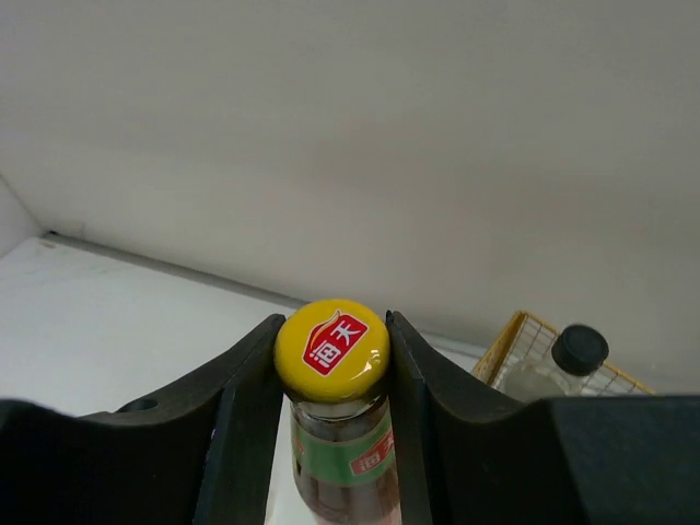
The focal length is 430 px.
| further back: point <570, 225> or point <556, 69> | point <570, 225> |
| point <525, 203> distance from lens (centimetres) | 45.6 |
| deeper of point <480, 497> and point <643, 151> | point <643, 151> |
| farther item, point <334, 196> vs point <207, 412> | point <334, 196> |
